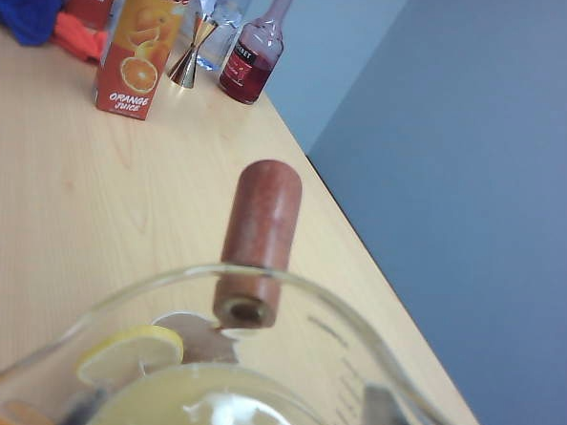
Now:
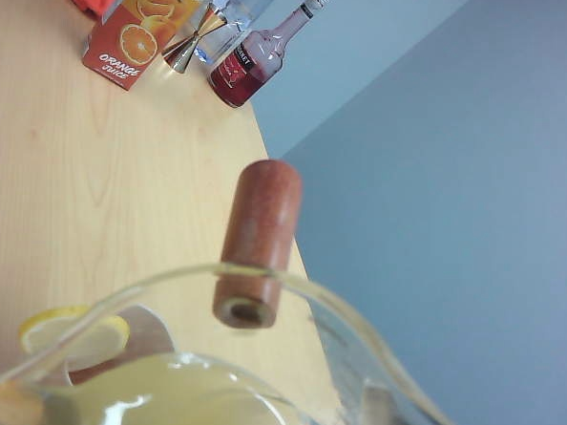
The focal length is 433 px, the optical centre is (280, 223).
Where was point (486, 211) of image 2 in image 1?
[545, 127]
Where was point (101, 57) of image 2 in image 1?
[111, 97]
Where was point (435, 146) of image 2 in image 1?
[471, 77]
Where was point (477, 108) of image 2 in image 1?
[505, 23]
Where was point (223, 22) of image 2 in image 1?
[214, 25]
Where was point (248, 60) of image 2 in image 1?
[249, 54]
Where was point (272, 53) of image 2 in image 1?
[270, 39]
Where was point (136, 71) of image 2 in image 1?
[145, 99]
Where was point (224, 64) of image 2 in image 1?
[229, 65]
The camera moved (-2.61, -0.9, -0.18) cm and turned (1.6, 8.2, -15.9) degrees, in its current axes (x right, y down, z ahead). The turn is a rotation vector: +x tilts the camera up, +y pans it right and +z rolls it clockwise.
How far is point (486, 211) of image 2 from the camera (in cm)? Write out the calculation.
Same point in image 1: (545, 127)
Lens distortion: small
With the camera's turn undone = (545, 127) rotated by (-1.6, -8.2, 15.9) degrees = (479, 208)
Shift in x = 479 − 486 = -7 px, too small to triangulate
Depth by eye ≈ 153.1 cm
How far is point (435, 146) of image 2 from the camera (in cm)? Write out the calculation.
Same point in image 1: (471, 77)
Lens distortion: small
With the camera's turn undone = (471, 77) rotated by (-1.6, -8.2, 15.9) degrees = (429, 144)
Shift in x = 429 − 435 = -6 px, too small to triangulate
Depth by eye ≈ 174.8 cm
